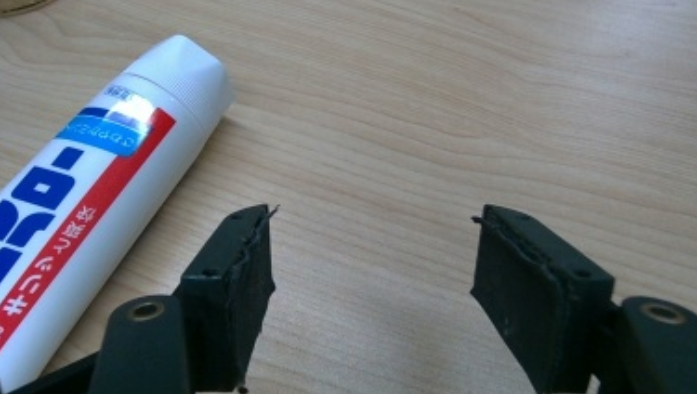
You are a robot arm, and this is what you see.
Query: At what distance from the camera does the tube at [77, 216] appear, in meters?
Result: About 0.120 meters from the camera.
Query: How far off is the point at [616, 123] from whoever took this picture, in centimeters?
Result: 19.1 centimeters.
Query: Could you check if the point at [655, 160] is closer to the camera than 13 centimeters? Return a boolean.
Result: False
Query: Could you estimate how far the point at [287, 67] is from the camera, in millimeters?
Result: Somewhere near 205 millimeters.
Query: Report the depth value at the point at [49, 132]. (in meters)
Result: I'd estimate 0.176 meters.
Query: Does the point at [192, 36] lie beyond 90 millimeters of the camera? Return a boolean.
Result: True
